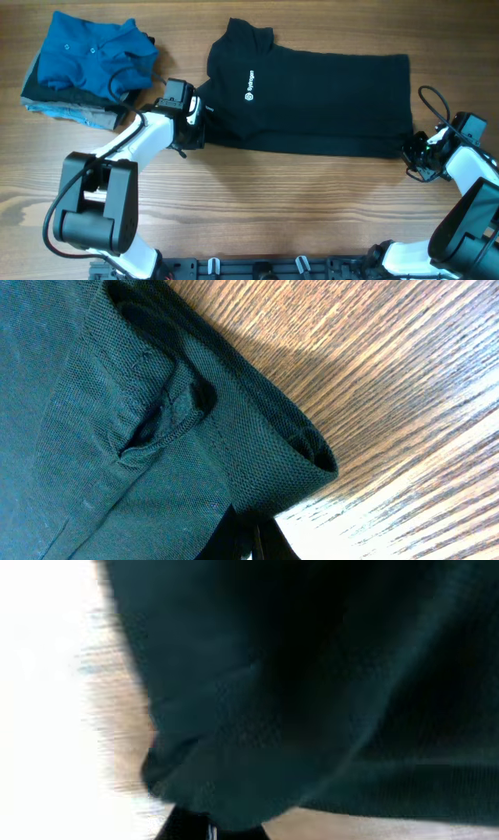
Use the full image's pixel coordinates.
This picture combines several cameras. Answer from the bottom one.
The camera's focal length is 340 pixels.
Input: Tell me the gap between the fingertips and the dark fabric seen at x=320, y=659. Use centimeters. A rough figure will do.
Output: roughly 5 cm
